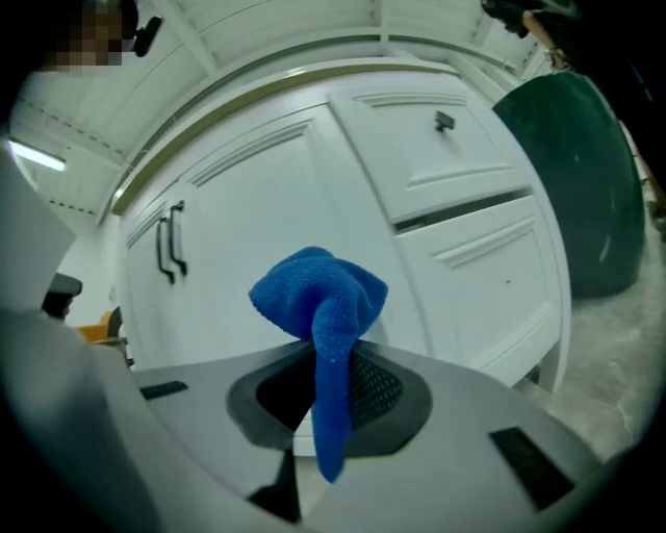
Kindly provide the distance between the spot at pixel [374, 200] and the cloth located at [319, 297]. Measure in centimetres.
The vector from the spot at pixel [374, 200] to the cloth located at [319, 297] has a length of 12.4 cm.
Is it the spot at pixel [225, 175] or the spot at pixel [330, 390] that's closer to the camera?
Between the spot at pixel [225, 175] and the spot at pixel [330, 390], the one that comes first in depth is the spot at pixel [330, 390].
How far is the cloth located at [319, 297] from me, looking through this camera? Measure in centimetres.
The range from the camera to the cloth located at [319, 297] is 8.9 cm.
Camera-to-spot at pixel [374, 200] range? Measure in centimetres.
The depth of the spot at pixel [374, 200] is 16.0 cm.
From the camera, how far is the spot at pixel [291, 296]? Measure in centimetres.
The depth at the spot at pixel [291, 296] is 8.9 cm.
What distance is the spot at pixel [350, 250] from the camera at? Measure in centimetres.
The distance from the camera to the spot at pixel [350, 250] is 16.0 cm.
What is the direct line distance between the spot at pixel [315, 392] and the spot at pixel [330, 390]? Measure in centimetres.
In the real scene, the spot at pixel [315, 392] and the spot at pixel [330, 390] are separated by 1.1 cm, point to point.
